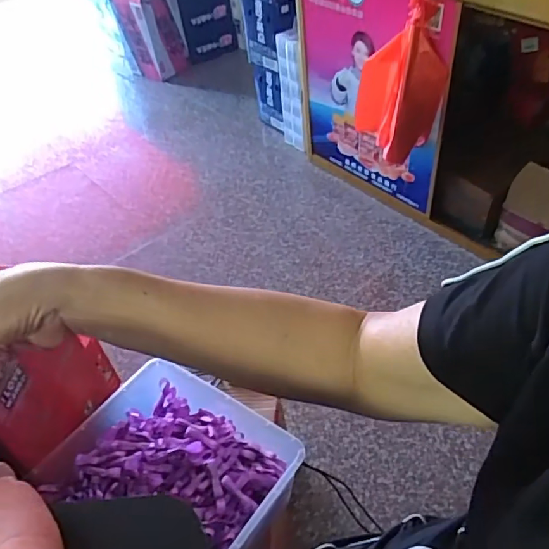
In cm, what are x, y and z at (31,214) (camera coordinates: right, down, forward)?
(-86.7, -21.1, 196.0)

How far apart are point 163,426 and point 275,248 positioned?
0.967 meters

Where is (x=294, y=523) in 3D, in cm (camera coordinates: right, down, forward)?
(4.5, 50.5, 99.5)

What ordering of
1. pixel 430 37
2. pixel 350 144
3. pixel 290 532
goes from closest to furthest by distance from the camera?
pixel 290 532 < pixel 430 37 < pixel 350 144

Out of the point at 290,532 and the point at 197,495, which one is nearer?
the point at 197,495

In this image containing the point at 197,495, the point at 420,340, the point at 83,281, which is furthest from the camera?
the point at 197,495

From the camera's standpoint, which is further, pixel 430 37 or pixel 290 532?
pixel 430 37

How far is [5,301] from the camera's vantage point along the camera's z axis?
0.348 metres

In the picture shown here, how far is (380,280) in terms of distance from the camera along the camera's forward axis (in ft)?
4.963

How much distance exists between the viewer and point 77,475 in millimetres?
731

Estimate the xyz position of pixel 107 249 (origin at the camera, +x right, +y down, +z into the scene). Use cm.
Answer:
(-55.3, -8.1, 179.4)

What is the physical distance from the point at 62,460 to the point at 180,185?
55.60 inches

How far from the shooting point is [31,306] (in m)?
0.354

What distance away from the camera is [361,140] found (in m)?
1.715

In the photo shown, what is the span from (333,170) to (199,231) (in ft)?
1.871

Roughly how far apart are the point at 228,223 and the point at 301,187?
325 millimetres

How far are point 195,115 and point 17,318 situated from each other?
2206 millimetres

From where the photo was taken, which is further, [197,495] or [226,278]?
[226,278]

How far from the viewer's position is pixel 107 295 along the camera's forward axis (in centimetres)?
36.8

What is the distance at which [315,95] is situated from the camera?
1.842m

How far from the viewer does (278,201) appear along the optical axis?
1872 millimetres

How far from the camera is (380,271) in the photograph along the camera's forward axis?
60.56 inches
